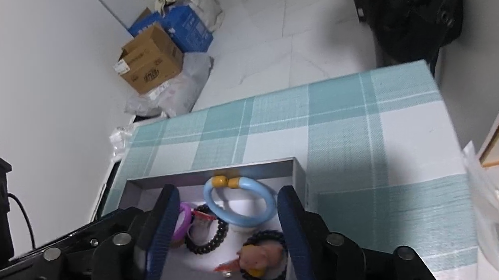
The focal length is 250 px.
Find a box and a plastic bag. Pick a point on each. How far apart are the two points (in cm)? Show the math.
Box: pixel (150, 59), depth ≈ 103.6 cm
Plastic bag: pixel (174, 97), depth ≈ 104.5 cm
Difference across the image ≈ 21.0 cm
Depth difference = 104.5 − 103.6 = 0.9 cm
Total distance = √(difference across the image² + depth difference²) = √(21.0² + 0.9²) = 21.0 cm
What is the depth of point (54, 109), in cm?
85.0
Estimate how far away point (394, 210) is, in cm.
14.9
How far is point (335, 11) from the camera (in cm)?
100.9
